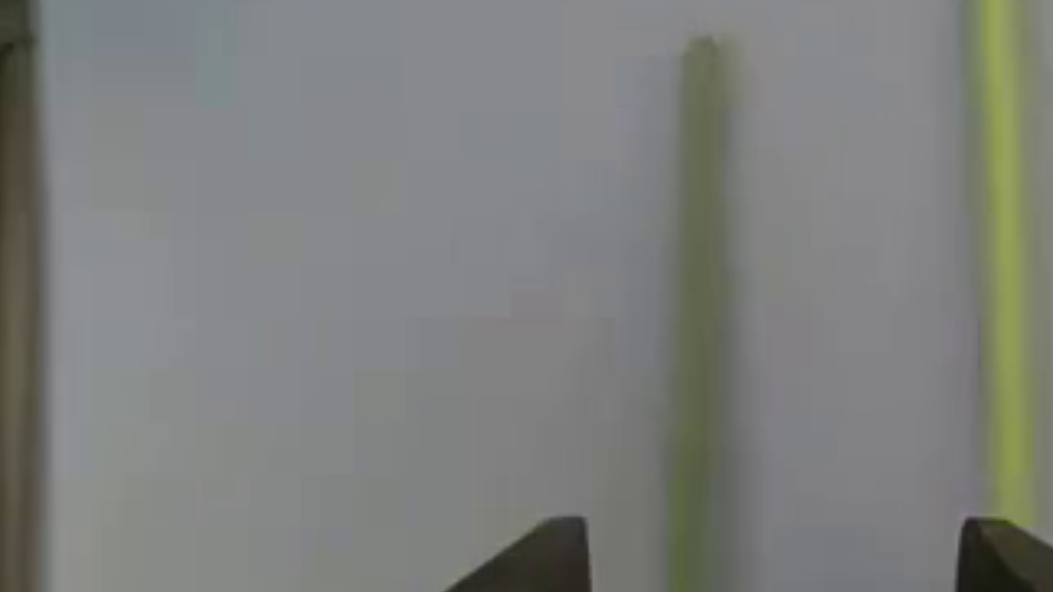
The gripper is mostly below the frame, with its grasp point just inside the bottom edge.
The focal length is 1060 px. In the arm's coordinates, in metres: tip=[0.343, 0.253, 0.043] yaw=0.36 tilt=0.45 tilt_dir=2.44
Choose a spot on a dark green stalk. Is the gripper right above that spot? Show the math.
Dark green stalk: at (694, 449)
Where the gripper would land: (818, 533)
Offset right in the picture ≈ -0.016 m
Offset up in the picture ≈ 0.010 m
Picture right, in the arm's axes = (cos(yaw), sin(yaw)) = (cos(0.36), sin(0.36)) = (0.936, 0.352)
Picture up, in the arm's axes = (-sin(yaw), cos(yaw)) = (-0.352, 0.936)
Move = offset right × picture right + offset up × picture up = -0.016 × (0.936, 0.352) + 0.010 × (-0.352, 0.936) = (-0.018, 0.004) m
New position = tip + move = (0.343, 0.253) + (-0.018, 0.004) = (0.325, 0.257) m
Distance to move = √((-0.018)² + 0.004²) = 0.018 m
Lined up (within 0.02 m)? 0.018 < 0.02, so yes
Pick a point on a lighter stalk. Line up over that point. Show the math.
Lighter stalk: at (1002, 184)
Where the gripper would land: (818, 533)
Offset right in the picture ≈ 0.024 m
Offset up in the picture ≈ 0.046 m
Picture right, in the arm's axes = (cos(yaw), sin(yaw)) = (cos(0.36), sin(0.36)) = (0.936, 0.352)
Picture up, in the arm's axes = (-sin(yaw), cos(yaw)) = (-0.352, 0.936)
Move = offset right × picture right + offset up × picture up = 0.024 × (0.936, 0.352) + 0.046 × (-0.352, 0.936) = (0.006, 0.052) m
New position = tip + move = (0.343, 0.253) + (0.006, 0.052) = (0.349, 0.305) m
Distance to move = √(0.006² + 0.052²) = 0.052 m
Lined up before the move (within 0.02 m)? 0.052 ≥ 0.02, so no
